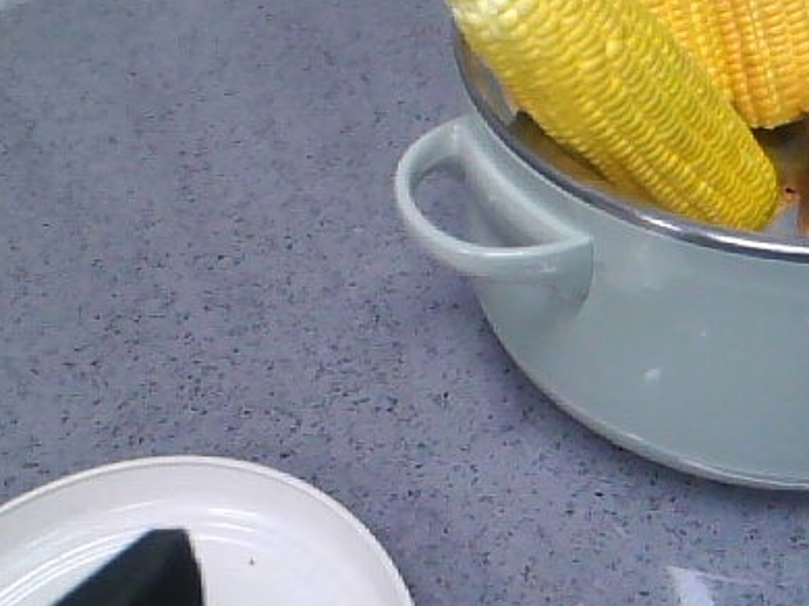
sideways offset the pot vs gripper
Right by 7.7 centimetres.
By how much, and which way, is the corn near x=569, y=42 off to the side of the gripper?
Right by 1.7 centimetres.
How far is the corn near x=569, y=42 displaced vertically from the end effector's aim, in the end effector frame?
Up by 4.0 centimetres.
If the end effector travels 10 centimetres straight along where it's pointed, does it stop short of the pot? True or false?
True.
